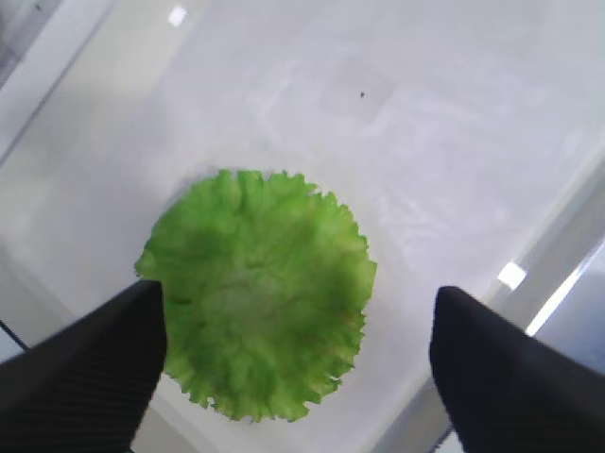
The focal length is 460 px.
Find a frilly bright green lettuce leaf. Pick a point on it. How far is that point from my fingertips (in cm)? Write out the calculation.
Where the fingertips would meet: at (303, 306), depth ≈ 12.2 cm
Frilly bright green lettuce leaf: at (263, 268), depth ≈ 22.0 cm
Ahead = object depth - fingertip depth = 22.0 - 12.2 = 9.8 cm
Right of the fingertips ≈ -2.0 cm
Down from the fingertips ≈ 0.2 cm
Straight-line distance = √(ahead² + right² + down²) = √(9.8² + (-2.0)² + 0.2²) = 10.0 cm
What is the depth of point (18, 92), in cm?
27.1
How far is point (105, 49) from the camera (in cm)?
25.3
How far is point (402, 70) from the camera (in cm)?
23.2
